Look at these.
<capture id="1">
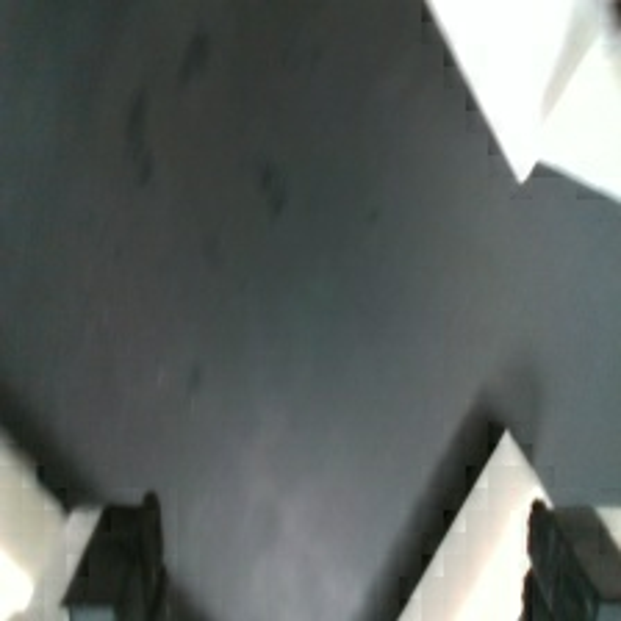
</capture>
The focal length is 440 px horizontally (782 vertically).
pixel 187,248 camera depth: 191 millimeters
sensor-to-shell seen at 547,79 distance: 182 millimeters
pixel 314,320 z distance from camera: 199 millimeters
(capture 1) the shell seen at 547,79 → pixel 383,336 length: 91 millimeters
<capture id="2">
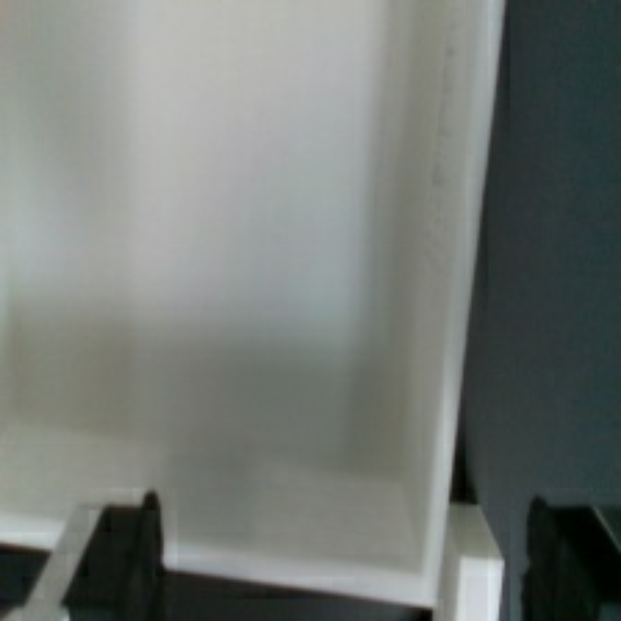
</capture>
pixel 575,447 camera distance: 230 millimeters
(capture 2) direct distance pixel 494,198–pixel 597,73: 56 millimeters
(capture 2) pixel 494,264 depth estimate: 215 millimeters
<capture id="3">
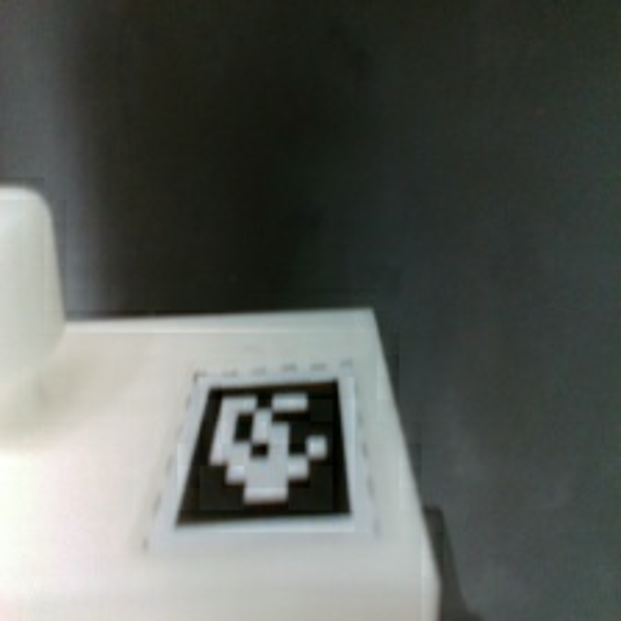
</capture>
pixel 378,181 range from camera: 132 millimeters
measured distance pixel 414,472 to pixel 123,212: 105 millimeters
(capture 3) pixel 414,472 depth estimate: 150 millimeters
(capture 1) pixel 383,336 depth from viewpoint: 202 millimeters
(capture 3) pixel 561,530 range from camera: 154 millimeters
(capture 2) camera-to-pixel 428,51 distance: 198 millimeters
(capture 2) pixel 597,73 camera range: 205 millimeters
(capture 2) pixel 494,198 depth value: 211 millimeters
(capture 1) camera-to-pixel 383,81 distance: 183 millimeters
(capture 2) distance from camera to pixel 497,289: 217 millimeters
